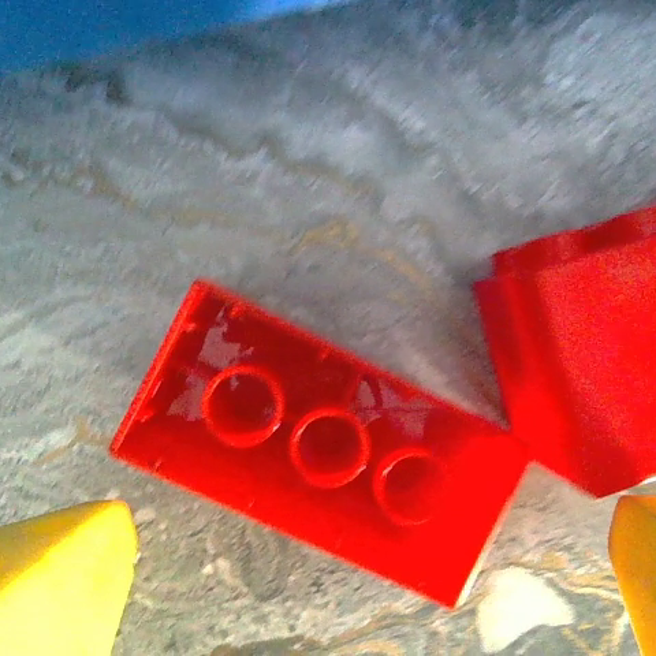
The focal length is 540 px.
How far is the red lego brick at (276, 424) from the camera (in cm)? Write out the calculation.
Physical size: about 6.3 cm
Opposite edges: (153, 365), (494, 530)
Size in pixels = sqrt((494 - 153)^2 + (530 - 365)^2) = 379 px
Distance from the camera = focal length * physical size / size in pixels = 540 * 6.3 / 379 = 9.0 cm
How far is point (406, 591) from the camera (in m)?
0.114
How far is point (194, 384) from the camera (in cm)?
9.2
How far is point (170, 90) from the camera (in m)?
0.106
